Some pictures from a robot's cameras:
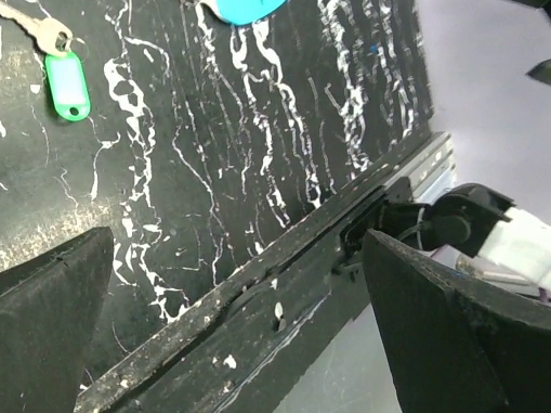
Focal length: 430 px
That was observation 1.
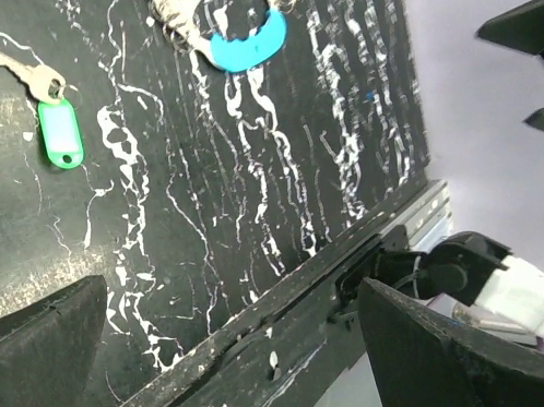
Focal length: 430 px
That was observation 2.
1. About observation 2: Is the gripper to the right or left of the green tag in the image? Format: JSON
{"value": "right"}
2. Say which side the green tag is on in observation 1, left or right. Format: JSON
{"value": "left"}
